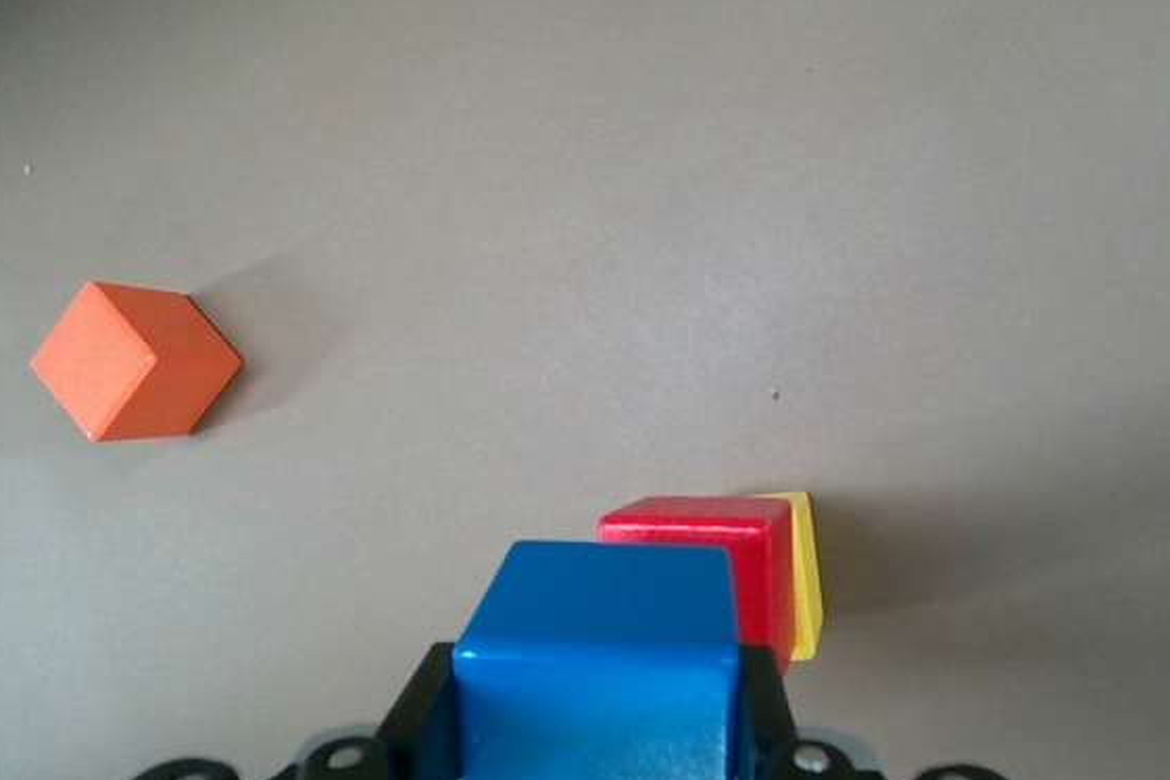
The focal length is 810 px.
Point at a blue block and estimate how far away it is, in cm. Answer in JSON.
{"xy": [597, 651], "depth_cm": 13.9}
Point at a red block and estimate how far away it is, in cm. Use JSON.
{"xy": [753, 528], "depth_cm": 20.1}
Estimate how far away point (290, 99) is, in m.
0.366
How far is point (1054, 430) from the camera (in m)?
0.282
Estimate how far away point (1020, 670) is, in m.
0.285
